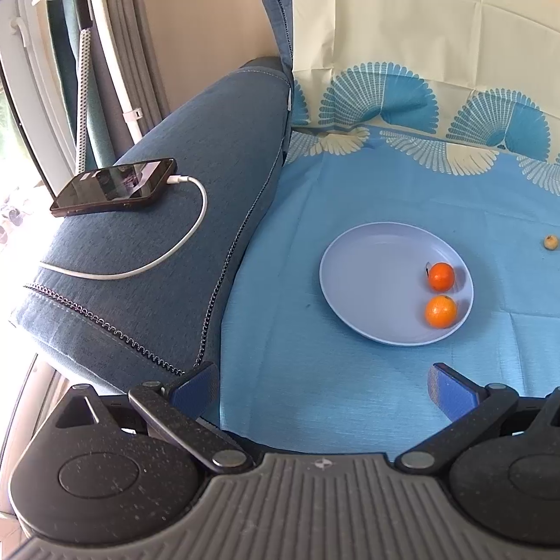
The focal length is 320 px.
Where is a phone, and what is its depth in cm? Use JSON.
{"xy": [115, 186], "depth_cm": 27.7}
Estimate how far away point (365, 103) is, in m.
0.596
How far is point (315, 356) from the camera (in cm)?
35.2
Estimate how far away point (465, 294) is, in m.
0.382
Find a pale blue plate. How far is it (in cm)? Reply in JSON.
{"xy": [369, 280], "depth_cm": 41.1}
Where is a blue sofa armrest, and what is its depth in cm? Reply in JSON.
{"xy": [163, 241], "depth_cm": 27.4}
